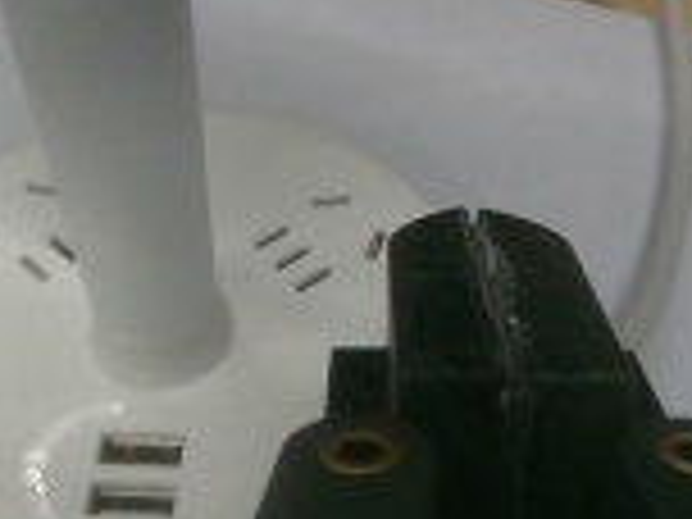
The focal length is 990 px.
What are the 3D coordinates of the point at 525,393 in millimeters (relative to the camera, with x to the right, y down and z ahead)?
(14, 10, 77)

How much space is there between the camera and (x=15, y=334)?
0.566 ft

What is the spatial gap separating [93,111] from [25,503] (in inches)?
2.59

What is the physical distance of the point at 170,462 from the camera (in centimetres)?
15.8

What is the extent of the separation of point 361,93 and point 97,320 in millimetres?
121

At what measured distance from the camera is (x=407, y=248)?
0.329 ft

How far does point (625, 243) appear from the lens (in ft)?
0.76

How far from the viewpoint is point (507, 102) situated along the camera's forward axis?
261mm

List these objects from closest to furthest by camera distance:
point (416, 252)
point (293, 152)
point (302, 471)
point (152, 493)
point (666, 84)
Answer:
point (302, 471)
point (416, 252)
point (152, 493)
point (293, 152)
point (666, 84)

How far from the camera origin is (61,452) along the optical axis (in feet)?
0.52

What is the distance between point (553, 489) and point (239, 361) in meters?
0.10

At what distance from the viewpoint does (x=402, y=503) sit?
0.219 ft

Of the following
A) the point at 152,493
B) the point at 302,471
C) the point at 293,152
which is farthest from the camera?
the point at 293,152

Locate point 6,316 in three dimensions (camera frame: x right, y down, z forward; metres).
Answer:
(-0.059, 0.010, 0.175)

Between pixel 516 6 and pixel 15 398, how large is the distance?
18.8 centimetres

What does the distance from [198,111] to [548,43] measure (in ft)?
0.55

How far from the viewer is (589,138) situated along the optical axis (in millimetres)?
253

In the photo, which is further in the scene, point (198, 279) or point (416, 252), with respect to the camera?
point (198, 279)

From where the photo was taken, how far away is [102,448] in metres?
0.16

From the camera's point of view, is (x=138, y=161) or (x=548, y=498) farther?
(x=138, y=161)

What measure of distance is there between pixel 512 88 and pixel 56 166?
157 mm

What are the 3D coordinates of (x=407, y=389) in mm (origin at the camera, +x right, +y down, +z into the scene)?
(5, 10, 78)

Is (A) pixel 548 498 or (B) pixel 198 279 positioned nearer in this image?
(A) pixel 548 498
